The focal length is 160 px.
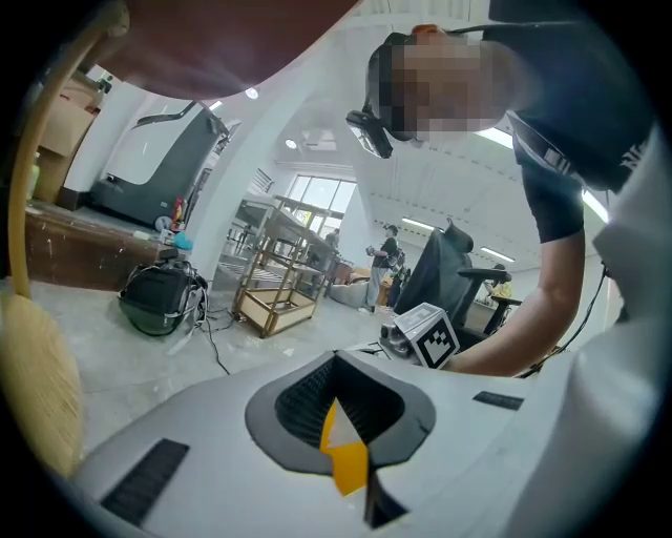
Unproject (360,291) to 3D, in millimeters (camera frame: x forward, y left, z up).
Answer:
(2842, -438, -415)

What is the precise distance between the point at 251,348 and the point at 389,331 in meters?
0.742

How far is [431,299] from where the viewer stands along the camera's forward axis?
32.12 inches

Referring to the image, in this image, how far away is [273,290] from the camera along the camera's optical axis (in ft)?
3.864

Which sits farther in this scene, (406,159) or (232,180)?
(406,159)

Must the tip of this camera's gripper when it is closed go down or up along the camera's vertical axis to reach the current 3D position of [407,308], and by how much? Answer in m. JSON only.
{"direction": "down", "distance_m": 0.177}

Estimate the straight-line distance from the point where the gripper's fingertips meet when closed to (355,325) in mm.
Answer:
1820

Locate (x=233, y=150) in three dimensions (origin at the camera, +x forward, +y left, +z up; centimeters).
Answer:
(80.7, 68.8, 79.1)

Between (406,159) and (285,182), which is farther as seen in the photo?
(285,182)

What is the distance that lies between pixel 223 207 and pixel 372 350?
3.762 feet

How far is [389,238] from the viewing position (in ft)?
9.268

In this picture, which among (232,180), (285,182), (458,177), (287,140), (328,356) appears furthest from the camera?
(285,182)

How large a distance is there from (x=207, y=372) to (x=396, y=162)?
367.9cm

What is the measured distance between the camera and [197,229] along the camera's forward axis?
779 mm

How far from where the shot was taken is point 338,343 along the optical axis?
45.42 inches

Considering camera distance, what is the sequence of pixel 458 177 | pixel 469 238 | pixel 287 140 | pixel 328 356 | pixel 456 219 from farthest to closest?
pixel 287 140 > pixel 456 219 > pixel 458 177 > pixel 469 238 > pixel 328 356

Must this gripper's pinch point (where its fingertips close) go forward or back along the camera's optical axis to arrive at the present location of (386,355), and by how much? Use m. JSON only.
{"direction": "forward", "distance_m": 0.086}

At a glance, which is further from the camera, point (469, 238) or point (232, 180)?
point (469, 238)

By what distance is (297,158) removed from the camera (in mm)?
6061

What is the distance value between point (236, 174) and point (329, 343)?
1.333 metres

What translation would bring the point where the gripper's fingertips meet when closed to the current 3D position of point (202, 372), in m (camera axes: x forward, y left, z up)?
(0.288, 0.479, -0.311)

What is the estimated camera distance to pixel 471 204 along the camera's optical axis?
2686 mm

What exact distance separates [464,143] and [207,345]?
11.173ft

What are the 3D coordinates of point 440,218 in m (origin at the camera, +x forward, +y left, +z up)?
(3.751, -2.811, 1.375)

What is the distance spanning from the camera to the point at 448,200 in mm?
2980

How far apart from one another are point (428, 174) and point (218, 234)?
3475mm

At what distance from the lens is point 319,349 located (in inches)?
37.81
